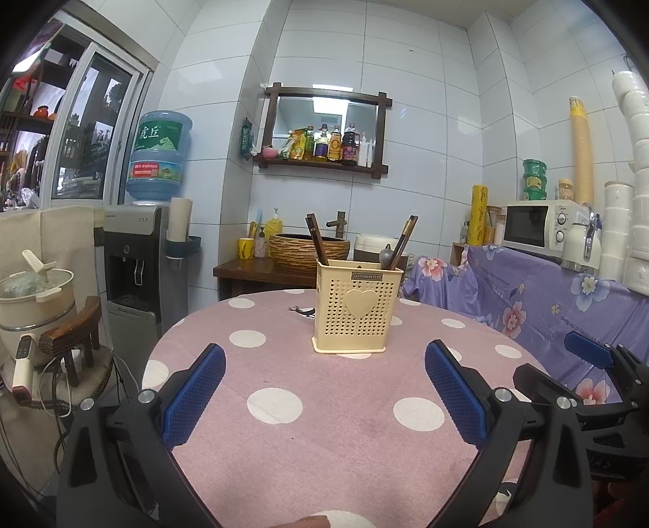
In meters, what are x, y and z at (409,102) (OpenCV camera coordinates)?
(0.542, -1.092, 1.267)

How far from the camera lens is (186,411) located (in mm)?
70

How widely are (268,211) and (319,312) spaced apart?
3.676ft

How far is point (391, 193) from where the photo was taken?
1393 mm

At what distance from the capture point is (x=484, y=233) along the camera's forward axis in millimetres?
1217

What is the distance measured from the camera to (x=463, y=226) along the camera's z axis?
141.1cm

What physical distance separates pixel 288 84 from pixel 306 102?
197 mm

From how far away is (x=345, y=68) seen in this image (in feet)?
3.982

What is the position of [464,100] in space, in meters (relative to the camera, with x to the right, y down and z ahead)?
(0.988, -1.223, 1.242)

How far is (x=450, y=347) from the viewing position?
18.20 inches

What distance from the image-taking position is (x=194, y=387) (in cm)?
7.8

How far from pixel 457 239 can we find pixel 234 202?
135.0 cm

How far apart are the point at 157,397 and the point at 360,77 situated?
69.53 inches

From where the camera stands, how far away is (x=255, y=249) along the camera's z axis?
1297 millimetres

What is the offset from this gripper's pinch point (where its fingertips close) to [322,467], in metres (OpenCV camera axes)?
(-0.002, 0.153, 0.056)

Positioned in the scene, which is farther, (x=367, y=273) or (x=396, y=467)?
(x=367, y=273)

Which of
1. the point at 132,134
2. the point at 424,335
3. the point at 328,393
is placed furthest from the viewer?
the point at 132,134

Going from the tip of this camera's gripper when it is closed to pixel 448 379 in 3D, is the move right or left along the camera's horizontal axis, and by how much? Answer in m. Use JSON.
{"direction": "right", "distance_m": 0.050}

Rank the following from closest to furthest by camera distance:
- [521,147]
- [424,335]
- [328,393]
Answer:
1. [328,393]
2. [424,335]
3. [521,147]

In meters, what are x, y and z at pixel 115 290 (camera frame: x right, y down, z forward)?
(-0.907, 0.077, 0.792)

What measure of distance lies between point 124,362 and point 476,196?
204.2 centimetres

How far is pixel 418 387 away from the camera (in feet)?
1.081

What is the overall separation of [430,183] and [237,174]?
3.677ft

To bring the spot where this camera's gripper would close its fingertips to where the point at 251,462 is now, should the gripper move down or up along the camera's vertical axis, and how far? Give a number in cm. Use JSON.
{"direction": "down", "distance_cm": 14.7}

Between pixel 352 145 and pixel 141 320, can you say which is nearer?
pixel 141 320

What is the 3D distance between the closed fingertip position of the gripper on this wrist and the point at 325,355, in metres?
0.303

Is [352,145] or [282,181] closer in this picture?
[352,145]
